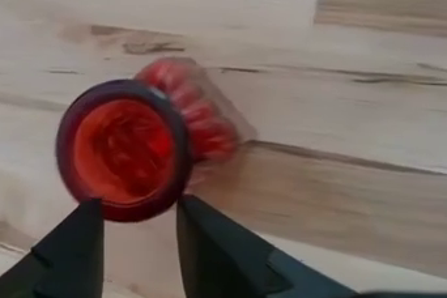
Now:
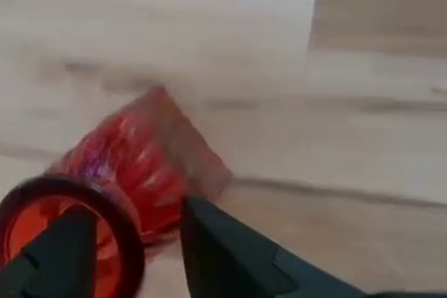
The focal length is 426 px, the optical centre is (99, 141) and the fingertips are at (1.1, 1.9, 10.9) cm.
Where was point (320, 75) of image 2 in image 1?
[322, 48]
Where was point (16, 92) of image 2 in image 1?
[45, 51]
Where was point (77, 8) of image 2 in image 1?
out of view
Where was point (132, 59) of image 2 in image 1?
[153, 27]
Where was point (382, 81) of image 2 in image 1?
[376, 56]
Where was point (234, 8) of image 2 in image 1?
out of view
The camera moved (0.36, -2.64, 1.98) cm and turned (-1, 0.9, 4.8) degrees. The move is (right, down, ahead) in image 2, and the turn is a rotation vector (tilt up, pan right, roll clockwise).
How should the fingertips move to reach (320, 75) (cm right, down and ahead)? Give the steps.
In image 1: (322, 48)
Lens distortion: small
With the camera's turn undone = (322, 48) rotated by (1, -0.9, -4.8) degrees = (306, 23)
Parallax in y = 23 - 75 = -52 px
Pixels from centre = 23 - 141 = -118 px
Depth = (focal length * move down - pixels from centre * move ahead) / parallax = (426 * (-2.64) - (-118) * 1.98) / (-52) = (-1124.64 - (-233.64)) / (-52) = -891 / (-52) = 17.1 cm
Right of the camera = (x - centre x) * depth / focal length = (320 - 99) * 17.1 / 426 = 8.9 cm
Down from the camera = (y - centre y) * depth / focal length = (75 - 141) * 17.1 / 426 = -2.6 cm
From the fingertips = (right, down, depth) - fingertips = (8.9, -2.6, 17.1) - (1.1, 1.9, 10.9) = (7.8, -4.5, 6.2) cm
Between the fingers? no
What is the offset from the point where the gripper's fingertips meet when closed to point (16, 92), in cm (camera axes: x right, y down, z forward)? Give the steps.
In image 1: (45, 51)
Lens distortion: small
With the camera's turn undone = (45, 51) rotated by (1, -0.9, -4.8) degrees = (30, 48)
Parallax in y = 48 - 92 = -44 px
Pixels from centre = 48 - 141 = -93 px
Depth = (focal length * move down - pixels from centre * move ahead) / parallax = (426 * (-2.64) - (-93) * 1.98) / (-44) = (-1124.64 - (-184.14)) / (-44) = -940.5 / (-44) = 21.4 cm
Right of the camera = (x - centre x) * depth / focal length = (16 - 99) * 21.4 / 426 = -4.2 cm
Down from the camera = (y - centre y) * depth / focal length = (92 - 141) * 21.4 / 426 = -2.5 cm
From the fingertips = (right, down, depth) - fingertips = (-4.2, -2.5, 21.4) - (1.1, 1.9, 10.9) = (-5.3, -4.4, 10.5) cm
Between the fingers? no
